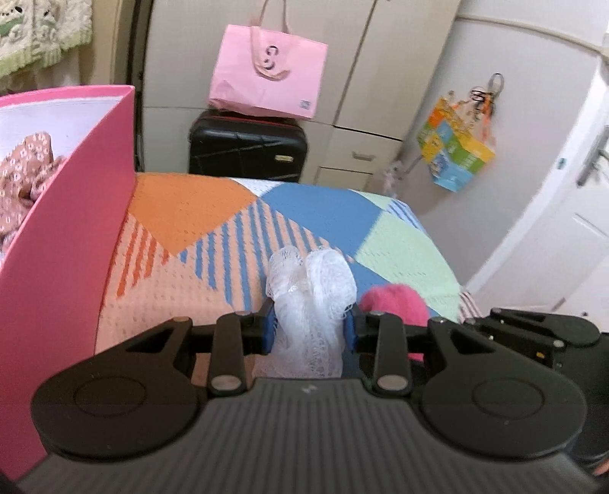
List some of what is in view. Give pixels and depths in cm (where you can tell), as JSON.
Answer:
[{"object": "pink tote bag", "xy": [268, 74], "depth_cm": 70.5}, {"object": "patchwork table cover", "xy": [213, 243], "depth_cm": 23.2}, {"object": "floral brown fabric", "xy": [23, 179]}, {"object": "white lace cloth", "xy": [310, 293]}, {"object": "colourful bag", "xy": [455, 152], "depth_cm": 71.3}, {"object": "black suitcase", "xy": [247, 148], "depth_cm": 74.4}]

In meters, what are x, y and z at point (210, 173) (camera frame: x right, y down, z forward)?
(-0.277, -0.176, 0.768)

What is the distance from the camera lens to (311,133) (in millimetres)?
1007

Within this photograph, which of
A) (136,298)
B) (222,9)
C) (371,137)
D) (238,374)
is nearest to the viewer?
(238,374)

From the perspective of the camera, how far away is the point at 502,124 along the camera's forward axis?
25.42 inches

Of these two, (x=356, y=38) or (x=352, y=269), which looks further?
(x=356, y=38)

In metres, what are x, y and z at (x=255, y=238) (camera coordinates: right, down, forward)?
(-0.046, 0.004, 0.252)

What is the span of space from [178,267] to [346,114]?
3.083 ft

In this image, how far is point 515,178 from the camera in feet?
2.01

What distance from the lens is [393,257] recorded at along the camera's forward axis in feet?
0.94

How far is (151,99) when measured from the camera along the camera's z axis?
0.75m

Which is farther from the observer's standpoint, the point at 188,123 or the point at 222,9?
the point at 188,123

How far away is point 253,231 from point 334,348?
0.16m

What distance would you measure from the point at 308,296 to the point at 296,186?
226mm

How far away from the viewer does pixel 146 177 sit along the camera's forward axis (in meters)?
0.27

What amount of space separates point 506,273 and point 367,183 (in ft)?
2.32

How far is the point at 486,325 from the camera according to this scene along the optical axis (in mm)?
145

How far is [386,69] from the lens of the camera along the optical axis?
876 mm
